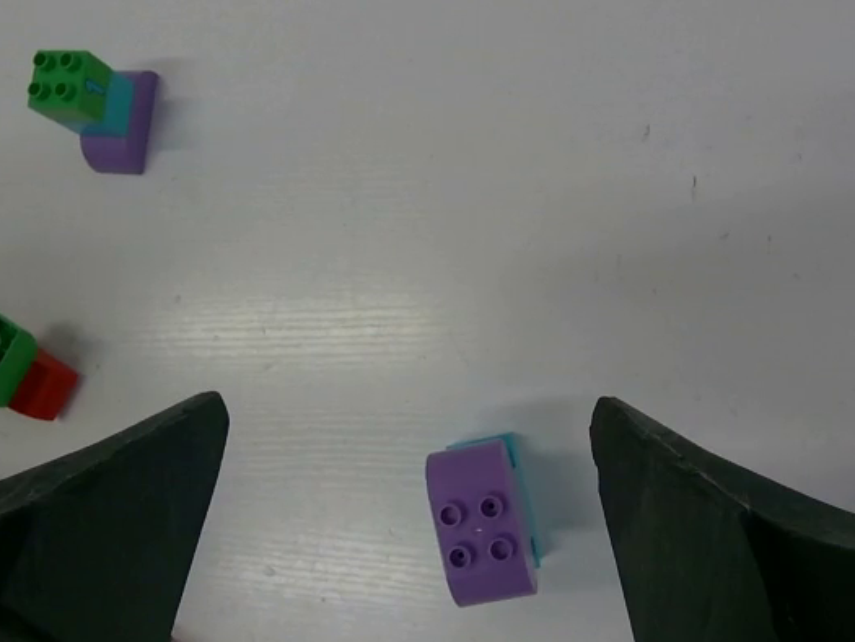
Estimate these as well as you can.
State whether the gripper appears to the left or right of the purple brick at pixel 471,481 in the photo. Format: JSON
=> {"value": "left"}
Judging by the picture, is the red lego at pixel 44,391 right of the gripper or left of it? Format: JSON
=> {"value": "left"}
Would a 0.3 m advance along the gripper axis leave the fingertips short of the level of the red lego at pixel 44,391? Format: JSON
=> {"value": false}
